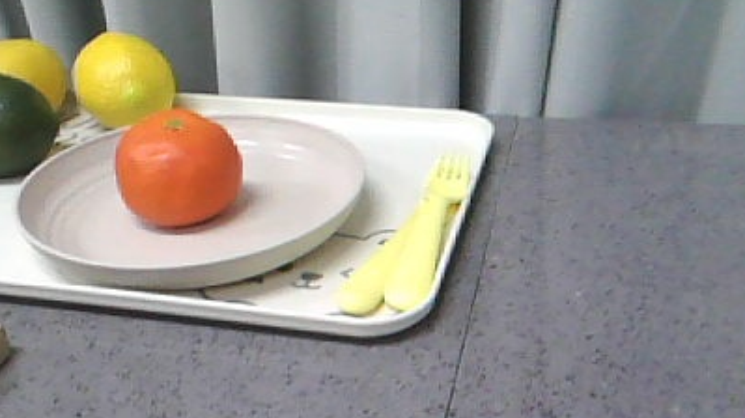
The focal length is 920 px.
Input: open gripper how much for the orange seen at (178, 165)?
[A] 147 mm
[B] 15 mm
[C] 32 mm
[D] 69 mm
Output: D
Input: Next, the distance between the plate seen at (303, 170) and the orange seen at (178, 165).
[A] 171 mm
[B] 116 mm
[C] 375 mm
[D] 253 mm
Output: B
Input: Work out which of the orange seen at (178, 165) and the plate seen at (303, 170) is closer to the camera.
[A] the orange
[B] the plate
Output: A
